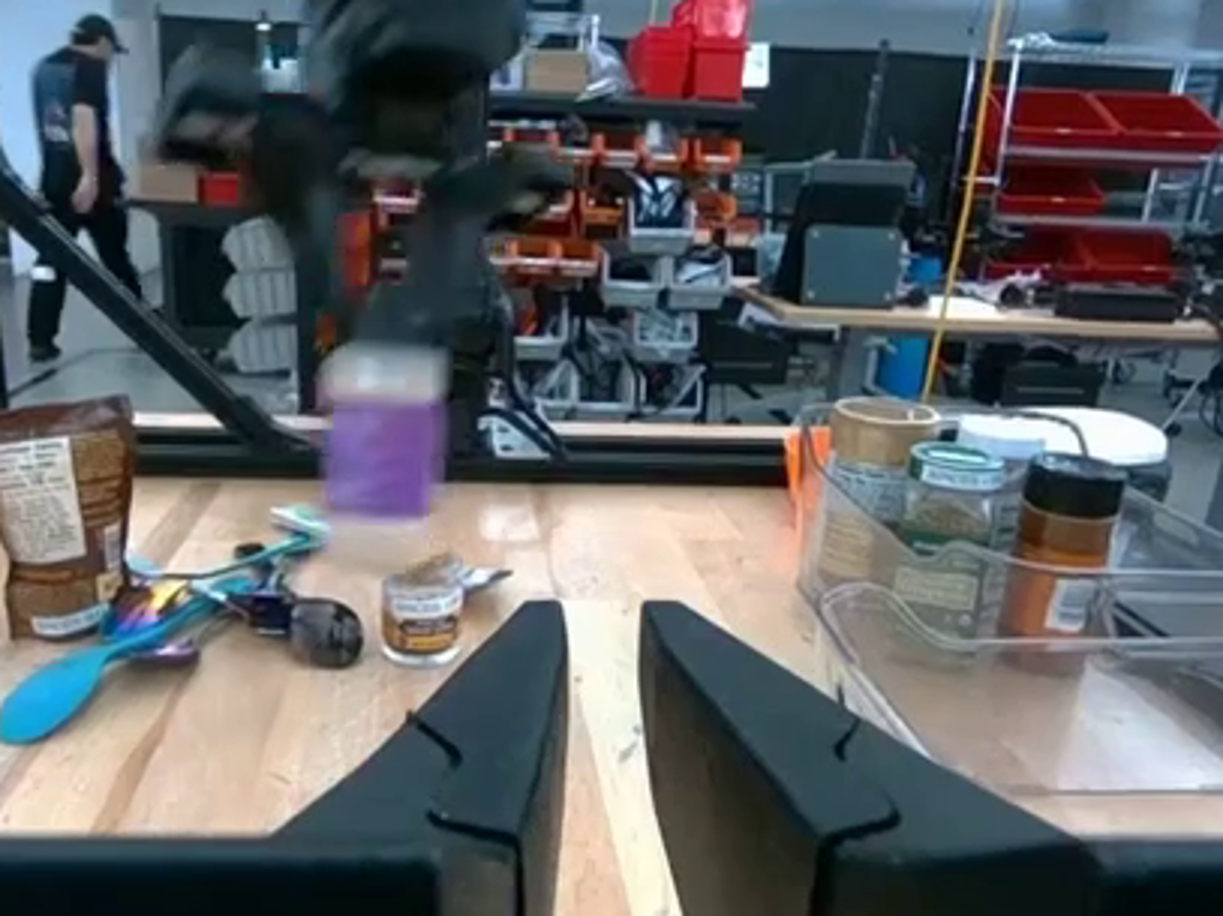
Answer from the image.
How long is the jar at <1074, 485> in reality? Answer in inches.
It's about 3.4 in long.
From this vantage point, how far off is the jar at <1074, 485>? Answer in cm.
It's roughly 44.9 cm from the lens.
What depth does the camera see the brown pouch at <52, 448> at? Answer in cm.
It's roughly 46.8 cm from the lens.
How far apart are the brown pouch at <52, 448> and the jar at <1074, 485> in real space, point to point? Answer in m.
roughly 0.482 m
